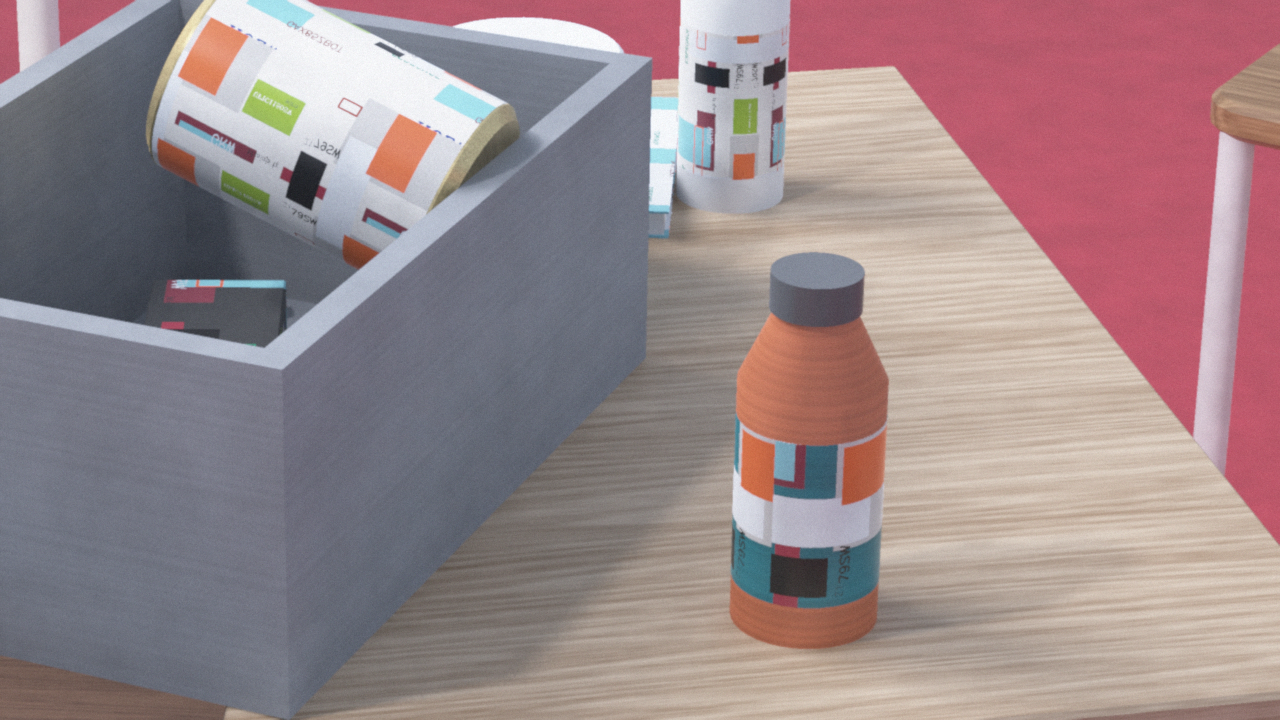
Input: Pick the nearer of the bottle located at (809,462) and the surface at (69,22).
Output: the bottle located at (809,462)
Input: If I'm looking through this camera, how far away is the can located at (318,124)?
Output: 1.30 m
Input: What depth would a depth sensor at the camera report for the surface at (692,366)?
Output: 1.46 m
Input: What's the z-distance of the surface at (418,526) from the camera?
Output: 1.28 m
Input: Quick one: depth of the surface at (1199,457)?
Output: 1.39 m
Input: Along the viewing direction, how far away is the surface at (41,241)?
Output: 1.40 m
Input: Depth reading at the surface at (944,647)?
Output: 1.26 m
Input: Quick one: depth of the surface at (722,413)?
Output: 1.42 m
